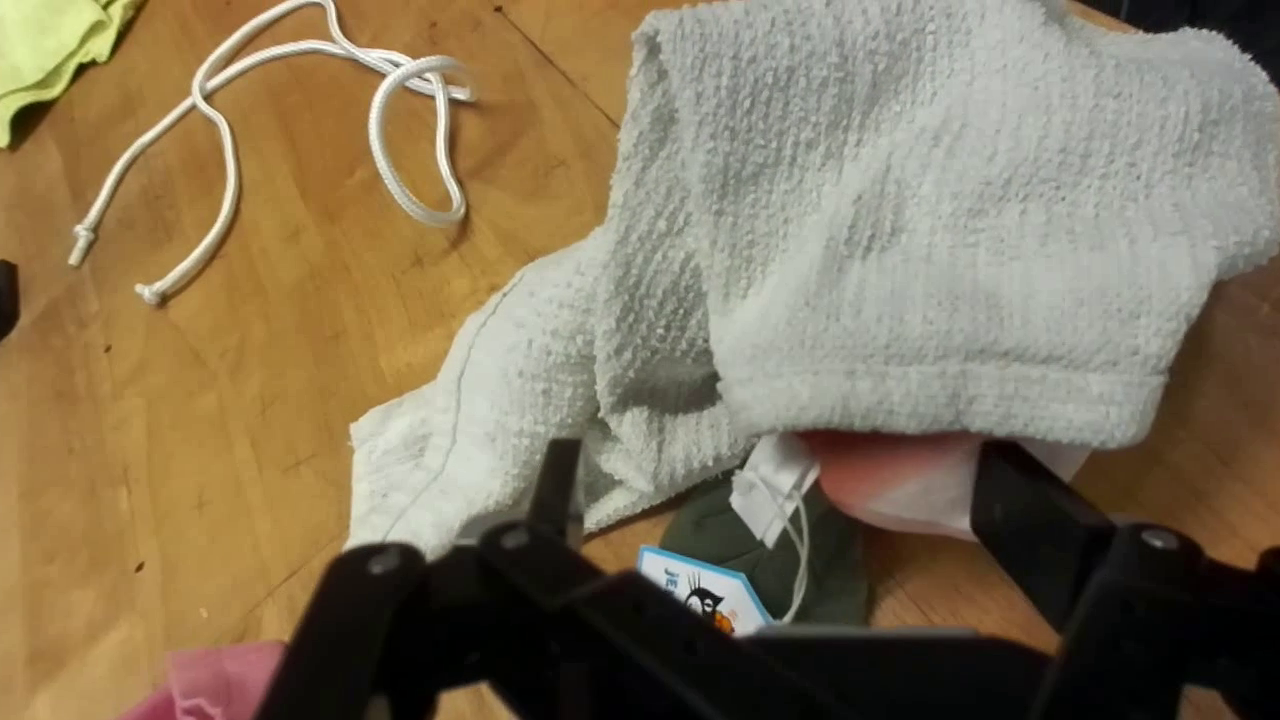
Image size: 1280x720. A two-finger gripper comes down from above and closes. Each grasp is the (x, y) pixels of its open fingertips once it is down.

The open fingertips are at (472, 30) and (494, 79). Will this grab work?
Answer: No

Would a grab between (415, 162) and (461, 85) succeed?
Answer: No

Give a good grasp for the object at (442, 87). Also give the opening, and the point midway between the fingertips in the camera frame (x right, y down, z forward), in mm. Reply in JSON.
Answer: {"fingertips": [[401, 139], [478, 106]], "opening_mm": 44, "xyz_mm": [-95, -112, 340]}

